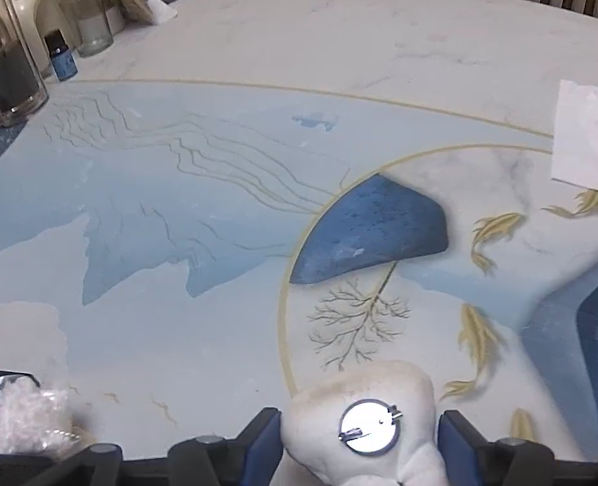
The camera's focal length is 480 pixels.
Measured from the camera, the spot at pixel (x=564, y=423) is 170 millimetres away.
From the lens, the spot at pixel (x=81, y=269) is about 278 millimetres away.
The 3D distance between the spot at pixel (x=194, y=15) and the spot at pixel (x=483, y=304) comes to 524 millimetres.
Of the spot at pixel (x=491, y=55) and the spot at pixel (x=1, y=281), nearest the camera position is the spot at pixel (x=1, y=281).
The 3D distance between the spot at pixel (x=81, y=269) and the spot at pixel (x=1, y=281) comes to 70 millimetres.
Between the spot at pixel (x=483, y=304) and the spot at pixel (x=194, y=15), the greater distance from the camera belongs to the spot at pixel (x=194, y=15).
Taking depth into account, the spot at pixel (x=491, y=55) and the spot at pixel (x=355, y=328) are 308 millimetres apart.
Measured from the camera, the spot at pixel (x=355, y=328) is 220 millimetres away.
